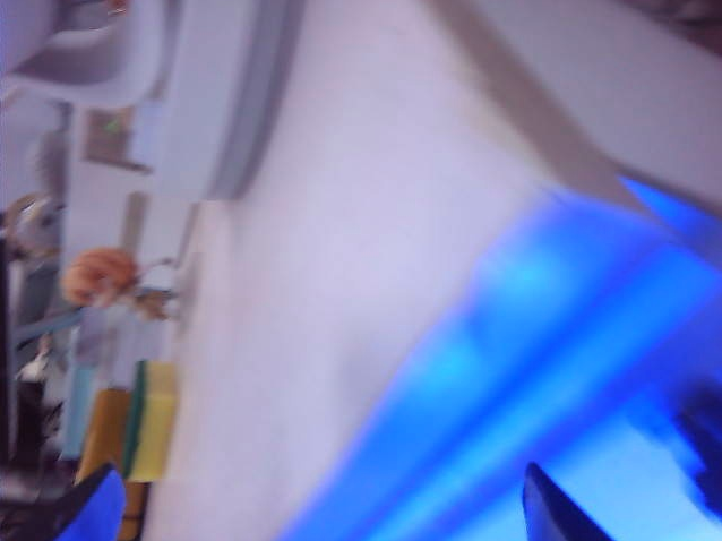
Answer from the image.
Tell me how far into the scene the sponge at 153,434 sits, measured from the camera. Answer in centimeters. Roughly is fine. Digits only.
41
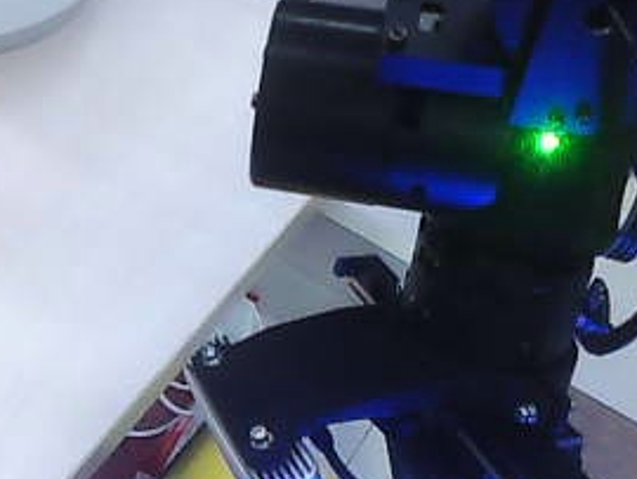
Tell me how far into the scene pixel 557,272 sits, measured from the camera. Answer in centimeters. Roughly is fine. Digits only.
35
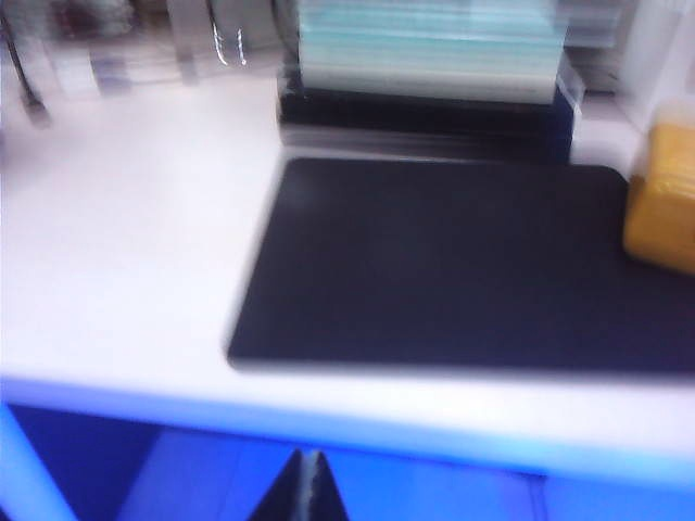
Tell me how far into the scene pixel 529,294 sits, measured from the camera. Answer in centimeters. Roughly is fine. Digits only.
32
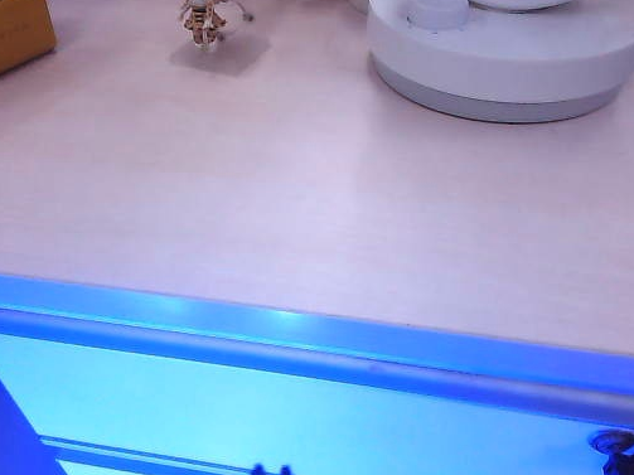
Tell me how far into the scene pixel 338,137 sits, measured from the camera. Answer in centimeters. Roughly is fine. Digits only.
39
